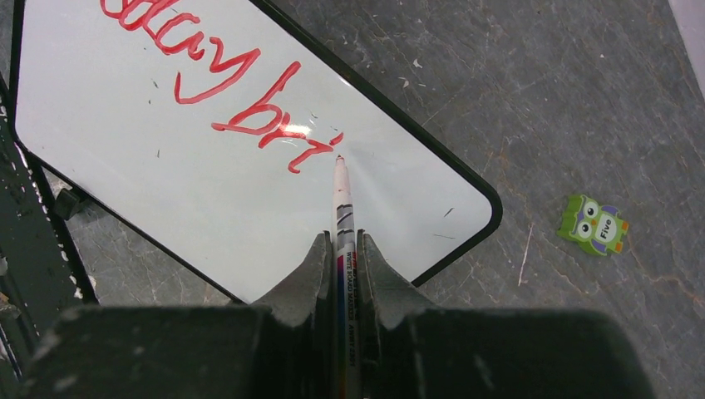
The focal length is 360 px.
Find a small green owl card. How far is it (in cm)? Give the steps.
Location: (594, 226)
Edges: (563, 216), (622, 236)
Apparent size = √((622 − 563)² + (236 − 216)²) = 62 px
Physical size ≈ 6.7 cm
Depth = focal length × physical size / apparent size = 360 × 6.7 / 62 = 38.9 cm
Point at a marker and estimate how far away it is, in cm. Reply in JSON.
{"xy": [346, 253], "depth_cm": 11.2}
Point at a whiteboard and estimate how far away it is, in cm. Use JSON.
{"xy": [148, 116], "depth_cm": 22.7}
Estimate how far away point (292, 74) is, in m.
0.190
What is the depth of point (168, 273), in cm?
30.9
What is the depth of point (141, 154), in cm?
24.4
